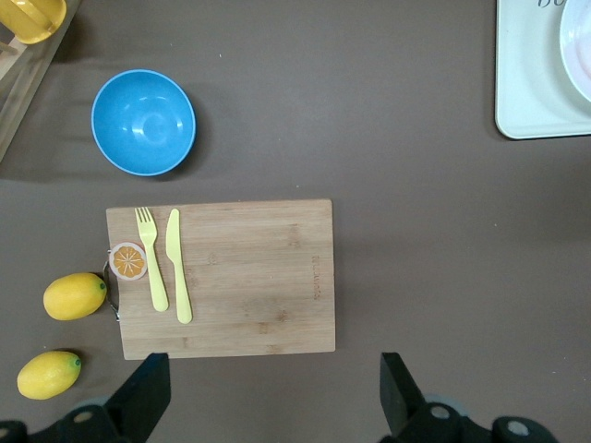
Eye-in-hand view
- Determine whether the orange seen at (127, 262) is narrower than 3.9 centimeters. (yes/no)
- No
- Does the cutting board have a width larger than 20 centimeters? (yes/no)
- Yes
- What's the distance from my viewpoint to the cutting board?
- 53.2 centimeters
